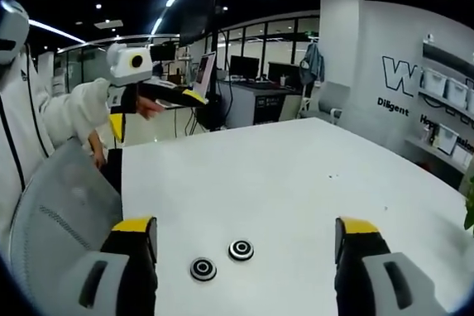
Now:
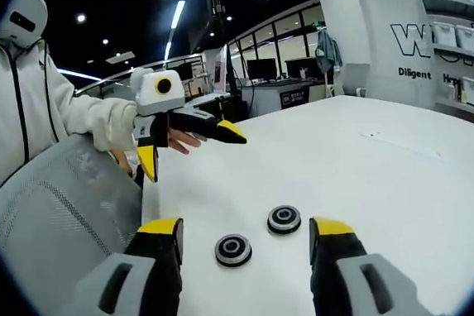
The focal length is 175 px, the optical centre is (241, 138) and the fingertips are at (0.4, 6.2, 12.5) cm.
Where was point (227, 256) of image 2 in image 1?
[200, 274]
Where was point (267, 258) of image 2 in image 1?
[228, 277]
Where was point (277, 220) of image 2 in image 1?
[236, 251]
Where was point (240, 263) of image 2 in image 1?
[209, 279]
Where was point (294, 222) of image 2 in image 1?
[249, 253]
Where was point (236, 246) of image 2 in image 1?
[206, 268]
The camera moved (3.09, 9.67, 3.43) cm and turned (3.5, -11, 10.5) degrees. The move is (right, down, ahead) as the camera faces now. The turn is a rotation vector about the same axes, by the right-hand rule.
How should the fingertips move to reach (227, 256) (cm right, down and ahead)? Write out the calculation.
In image 1: (200, 274)
Lens distortion: too large to triangulate
Depth by eye ≈ 16.0 cm
Right of the camera ≈ -1.5 cm
Down from the camera ≈ 13.0 cm
Offset = (right, down, depth) - fingertips = (-1.5, 13.0, 16.0) - (0.4, 6.2, 12.5) = (-1.9, 6.8, 3.5) cm
Between the fingers? no
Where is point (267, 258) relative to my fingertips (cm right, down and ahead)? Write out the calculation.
In image 1: (228, 277)
Lens distortion: too large to triangulate
Depth by eye ≈ 16.5 cm
Right of the camera ≈ 3.0 cm
Down from the camera ≈ 13.8 cm
Offset = (right, down, depth) - fingertips = (3.0, 13.8, 16.5) - (0.4, 6.2, 12.5) = (2.6, 7.6, 4.0) cm
Between the fingers? no
